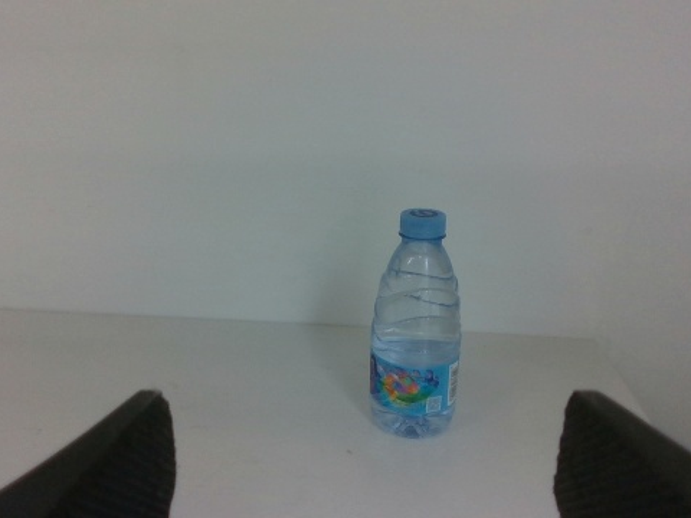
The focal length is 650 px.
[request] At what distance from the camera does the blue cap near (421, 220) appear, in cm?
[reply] 43.8 centimeters
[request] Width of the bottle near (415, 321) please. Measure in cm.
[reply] 6.1 centimeters
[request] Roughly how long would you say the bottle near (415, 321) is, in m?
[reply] 0.168 meters
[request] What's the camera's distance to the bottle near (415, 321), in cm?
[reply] 45.7 centimeters
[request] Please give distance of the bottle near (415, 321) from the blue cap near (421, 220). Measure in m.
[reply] 0.072 meters
